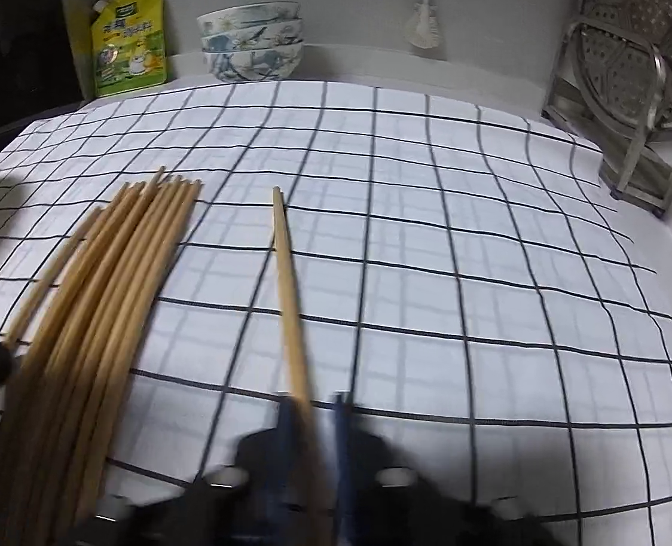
How far is it from pixel (315, 280) over to pixel (351, 406)? Report lengths in m. -> 0.064 meters
How far is it from pixel (378, 203) over to pixel (579, 138)? Report lengths in m. -> 0.239 meters
How far is it from pixel (106, 317) over to pixel (201, 219)? Report lengths in m. -> 0.081 meters
Give the depth of pixel (315, 280) relative to the camera. Report lengths in m. -> 0.170 meters
